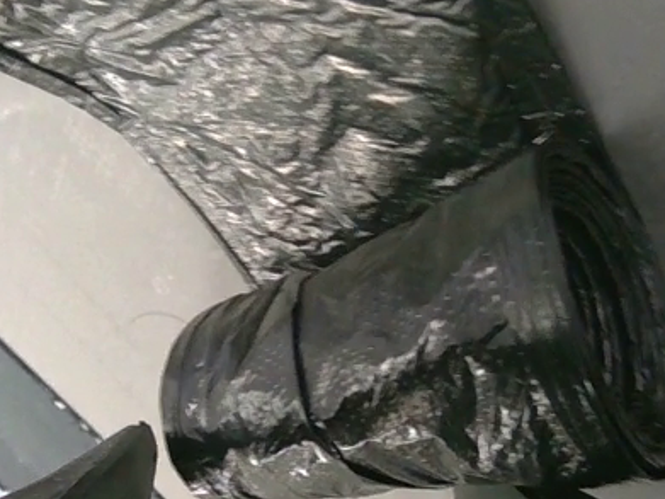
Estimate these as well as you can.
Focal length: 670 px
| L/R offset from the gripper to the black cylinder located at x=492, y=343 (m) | right by 0.025 |
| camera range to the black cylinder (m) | 0.084 |
